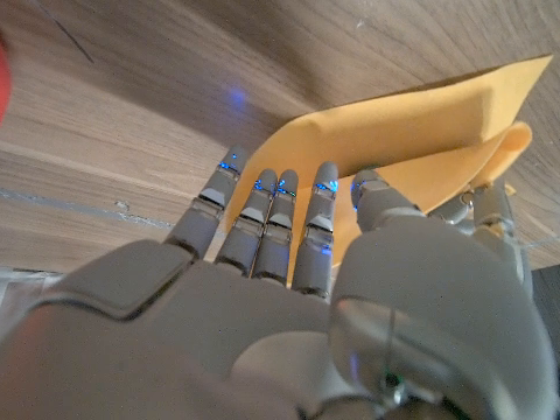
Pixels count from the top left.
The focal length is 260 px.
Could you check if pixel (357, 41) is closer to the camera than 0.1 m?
no

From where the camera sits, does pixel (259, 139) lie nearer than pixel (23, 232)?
yes

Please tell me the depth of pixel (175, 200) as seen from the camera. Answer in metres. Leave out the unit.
0.272

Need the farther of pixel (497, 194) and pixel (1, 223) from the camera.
pixel (1, 223)

